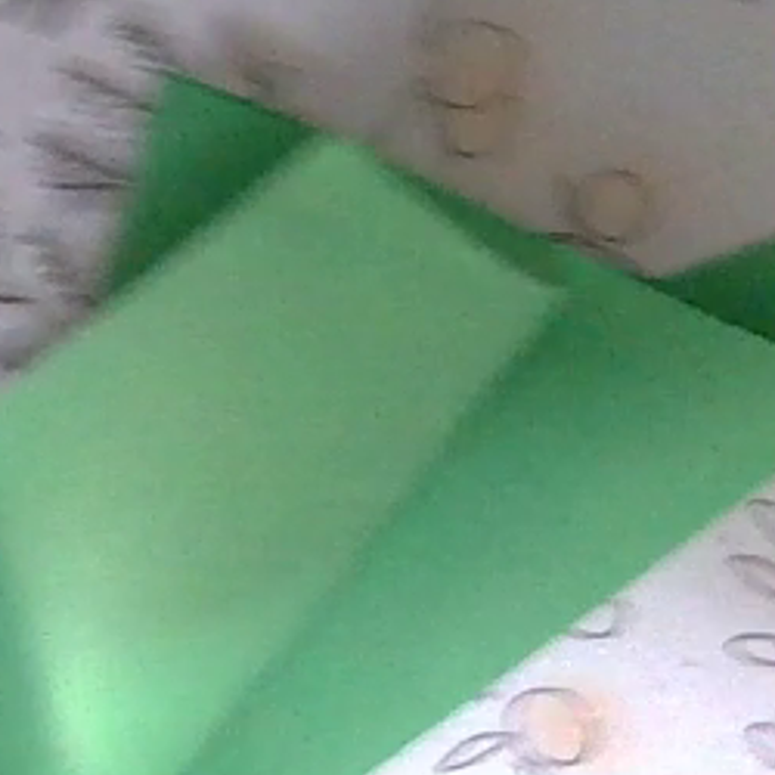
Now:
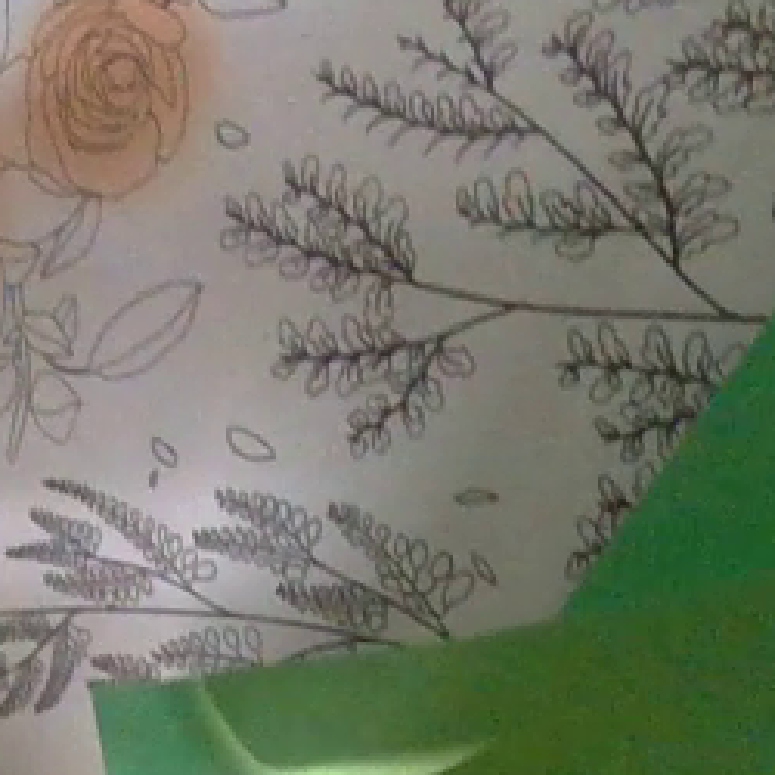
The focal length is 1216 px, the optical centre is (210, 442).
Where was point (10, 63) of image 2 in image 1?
out of view
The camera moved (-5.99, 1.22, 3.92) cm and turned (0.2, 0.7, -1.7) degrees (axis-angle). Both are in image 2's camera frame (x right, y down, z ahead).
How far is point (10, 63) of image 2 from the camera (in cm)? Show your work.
Match in image 1: out of view, so can't triangulate
Depth ≈ 16.1 cm
